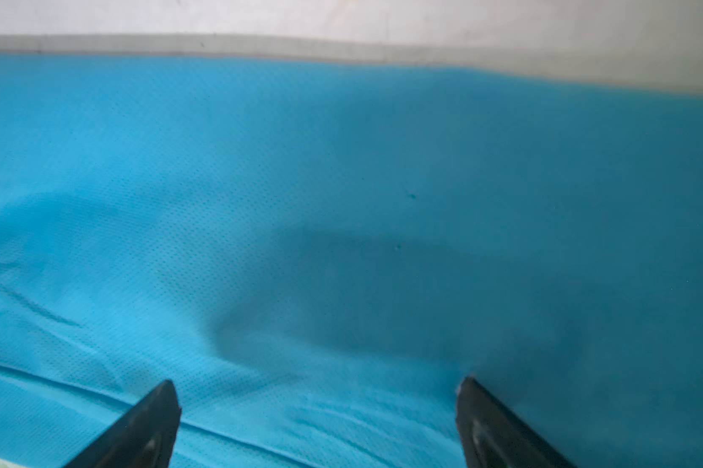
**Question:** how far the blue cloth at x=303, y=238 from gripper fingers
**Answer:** 0.049 m

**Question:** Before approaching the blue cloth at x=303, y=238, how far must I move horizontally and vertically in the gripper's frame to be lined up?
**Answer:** left 0.003 m, up 0.042 m

